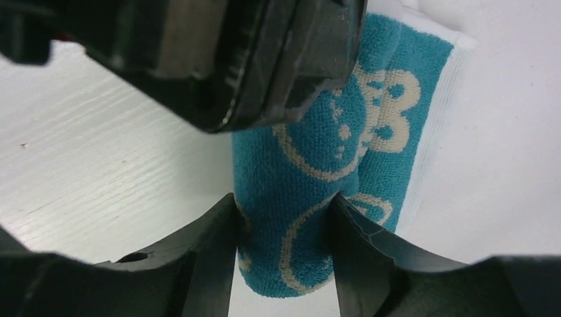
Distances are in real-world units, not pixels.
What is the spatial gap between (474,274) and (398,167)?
119mm

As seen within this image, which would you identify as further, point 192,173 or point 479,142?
point 479,142

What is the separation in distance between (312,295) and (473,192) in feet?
0.40

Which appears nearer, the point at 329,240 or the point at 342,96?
the point at 342,96

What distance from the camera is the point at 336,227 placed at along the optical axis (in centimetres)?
11.4

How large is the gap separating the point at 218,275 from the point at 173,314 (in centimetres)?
3.6

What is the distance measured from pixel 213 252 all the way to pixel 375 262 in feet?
0.16

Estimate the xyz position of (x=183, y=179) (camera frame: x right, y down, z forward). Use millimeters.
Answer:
(-46, 10, 148)

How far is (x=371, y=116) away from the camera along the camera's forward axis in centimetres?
12.4

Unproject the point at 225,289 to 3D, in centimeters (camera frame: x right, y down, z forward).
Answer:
(-1.9, 4.6, 10.8)

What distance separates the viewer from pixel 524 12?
0.15m

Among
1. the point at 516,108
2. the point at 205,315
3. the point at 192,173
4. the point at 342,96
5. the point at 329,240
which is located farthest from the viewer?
the point at 516,108

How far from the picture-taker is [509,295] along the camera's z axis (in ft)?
0.10

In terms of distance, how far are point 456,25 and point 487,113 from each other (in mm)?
56

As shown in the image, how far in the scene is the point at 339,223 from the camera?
0.358ft

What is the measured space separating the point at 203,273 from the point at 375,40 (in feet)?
0.31

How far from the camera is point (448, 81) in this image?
0.15 meters

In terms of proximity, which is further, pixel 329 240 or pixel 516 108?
pixel 516 108

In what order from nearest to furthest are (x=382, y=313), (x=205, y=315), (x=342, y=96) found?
(x=382, y=313) < (x=205, y=315) < (x=342, y=96)

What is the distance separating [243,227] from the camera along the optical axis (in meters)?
0.12

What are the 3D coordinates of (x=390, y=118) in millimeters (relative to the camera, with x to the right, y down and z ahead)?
(51, -19, 142)

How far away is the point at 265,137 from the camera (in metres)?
0.10

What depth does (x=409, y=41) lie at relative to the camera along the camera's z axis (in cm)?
13.4
